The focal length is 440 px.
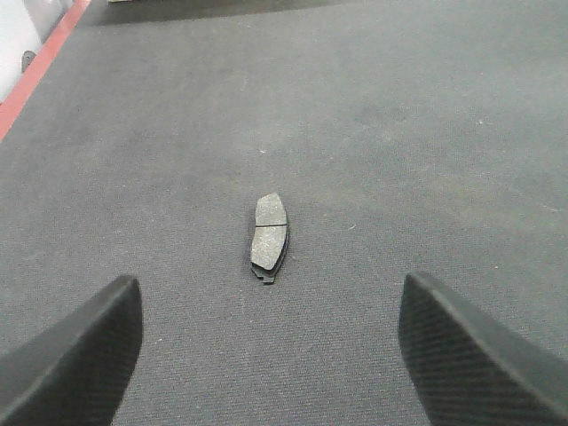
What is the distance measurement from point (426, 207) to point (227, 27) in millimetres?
552

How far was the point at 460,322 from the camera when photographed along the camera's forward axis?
9.2 cm

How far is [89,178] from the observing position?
54.0cm

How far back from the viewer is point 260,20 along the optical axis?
2.743 ft

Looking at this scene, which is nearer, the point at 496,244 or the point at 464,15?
the point at 496,244

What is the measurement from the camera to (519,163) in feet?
1.624

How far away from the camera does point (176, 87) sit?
2.253 ft

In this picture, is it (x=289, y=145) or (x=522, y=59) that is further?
(x=522, y=59)

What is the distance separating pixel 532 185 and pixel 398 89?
23.2 cm

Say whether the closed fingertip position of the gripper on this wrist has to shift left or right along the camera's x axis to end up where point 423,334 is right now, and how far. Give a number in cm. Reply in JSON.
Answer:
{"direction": "right", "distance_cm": 3.3}

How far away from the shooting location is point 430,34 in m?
0.738

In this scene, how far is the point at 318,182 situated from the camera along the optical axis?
1.646 feet

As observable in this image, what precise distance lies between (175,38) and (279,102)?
1.000ft

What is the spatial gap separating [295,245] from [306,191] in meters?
0.078

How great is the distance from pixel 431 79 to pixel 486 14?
9.77 inches

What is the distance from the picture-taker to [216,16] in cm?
86.8

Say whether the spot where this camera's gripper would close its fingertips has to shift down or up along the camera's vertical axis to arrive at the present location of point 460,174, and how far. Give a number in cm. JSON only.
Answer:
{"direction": "up", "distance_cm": 5.1}

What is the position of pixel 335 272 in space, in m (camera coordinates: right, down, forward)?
(0.057, 0.075, 0.412)

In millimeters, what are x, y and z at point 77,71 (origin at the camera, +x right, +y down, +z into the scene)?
(-333, -207, 750)

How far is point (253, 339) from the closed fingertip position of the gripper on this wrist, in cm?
26.9

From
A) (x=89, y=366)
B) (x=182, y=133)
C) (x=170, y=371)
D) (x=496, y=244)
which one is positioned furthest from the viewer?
(x=182, y=133)

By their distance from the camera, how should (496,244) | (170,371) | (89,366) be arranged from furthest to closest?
1. (496,244)
2. (170,371)
3. (89,366)

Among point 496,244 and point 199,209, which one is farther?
point 199,209

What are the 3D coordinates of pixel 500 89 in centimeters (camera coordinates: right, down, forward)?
(30.8, -14.2, 60.3)

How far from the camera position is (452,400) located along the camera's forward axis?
87 millimetres

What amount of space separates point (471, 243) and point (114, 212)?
0.375 m

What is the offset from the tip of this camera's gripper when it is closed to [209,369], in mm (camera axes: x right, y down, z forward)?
(-52, 112, 236)
